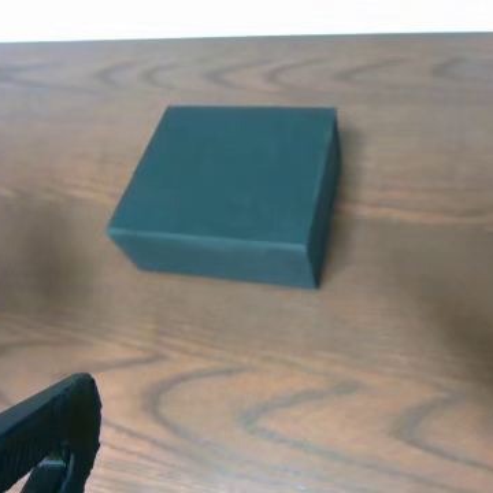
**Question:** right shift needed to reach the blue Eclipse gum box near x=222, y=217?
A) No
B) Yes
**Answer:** A)

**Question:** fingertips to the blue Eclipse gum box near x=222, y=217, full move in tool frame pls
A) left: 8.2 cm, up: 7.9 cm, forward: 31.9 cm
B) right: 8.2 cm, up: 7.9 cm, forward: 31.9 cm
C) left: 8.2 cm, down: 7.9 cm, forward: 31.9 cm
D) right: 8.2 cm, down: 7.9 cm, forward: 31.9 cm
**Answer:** C)

